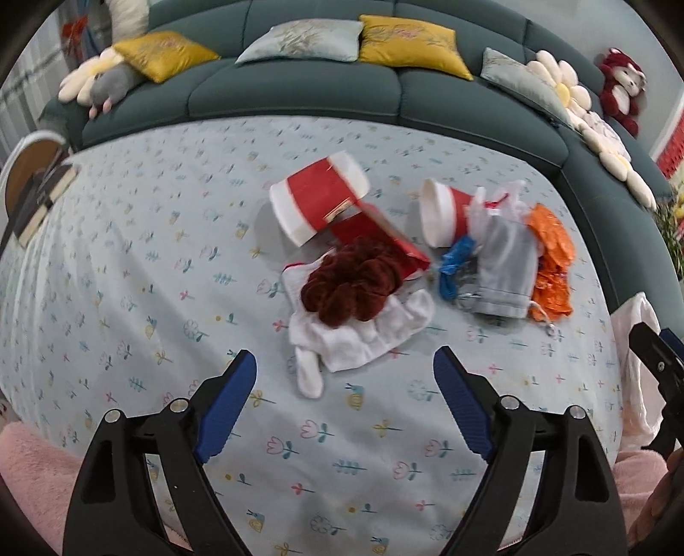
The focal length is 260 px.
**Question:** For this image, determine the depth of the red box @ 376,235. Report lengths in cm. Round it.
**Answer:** 23 centimeters

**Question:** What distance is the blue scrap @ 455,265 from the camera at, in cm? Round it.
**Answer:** 24 centimeters

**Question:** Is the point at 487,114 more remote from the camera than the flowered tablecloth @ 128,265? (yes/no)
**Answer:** Yes

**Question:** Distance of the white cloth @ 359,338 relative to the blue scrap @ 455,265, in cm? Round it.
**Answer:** 12 centimeters

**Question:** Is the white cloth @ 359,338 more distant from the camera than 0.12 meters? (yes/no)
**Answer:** Yes

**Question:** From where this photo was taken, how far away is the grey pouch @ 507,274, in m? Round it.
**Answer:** 0.22 meters

